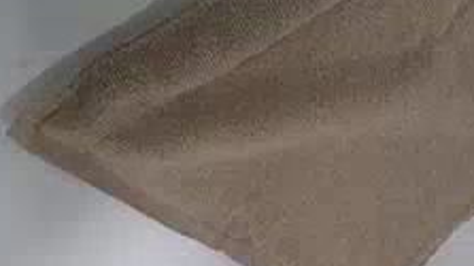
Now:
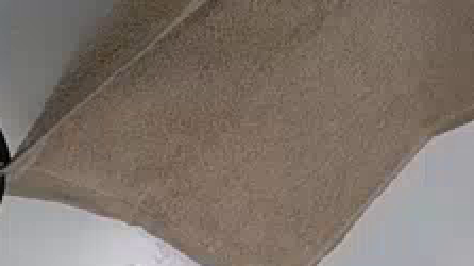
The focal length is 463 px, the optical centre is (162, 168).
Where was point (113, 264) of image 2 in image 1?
out of view
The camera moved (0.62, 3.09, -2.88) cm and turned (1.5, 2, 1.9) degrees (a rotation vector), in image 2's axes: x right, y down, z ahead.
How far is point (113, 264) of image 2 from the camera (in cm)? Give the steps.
Match in image 1: out of view, so can't triangulate
Depth ≈ 33.6 cm
